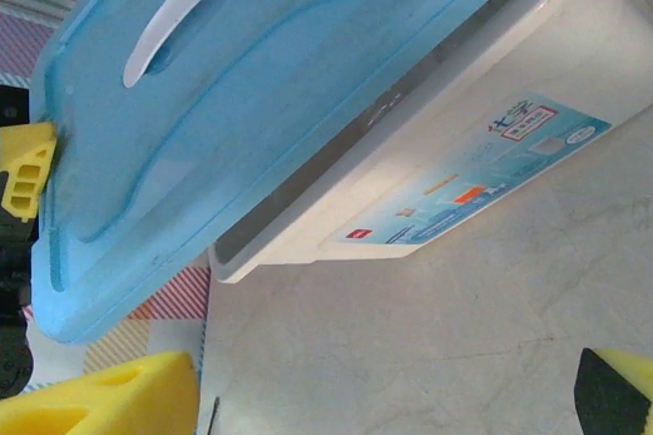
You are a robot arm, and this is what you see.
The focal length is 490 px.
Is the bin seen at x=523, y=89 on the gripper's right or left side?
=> That's right.
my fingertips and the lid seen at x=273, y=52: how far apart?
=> approx 154 millimeters
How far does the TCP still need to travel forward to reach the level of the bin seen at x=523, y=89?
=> 168 millimeters.
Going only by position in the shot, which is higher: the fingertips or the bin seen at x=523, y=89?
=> The bin seen at x=523, y=89 is higher in the shot.
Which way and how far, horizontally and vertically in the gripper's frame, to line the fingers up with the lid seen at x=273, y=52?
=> Go 46 millimeters left and 33 millimeters up.
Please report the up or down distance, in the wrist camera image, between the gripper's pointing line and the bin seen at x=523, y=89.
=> Looks like 11 millimeters up.
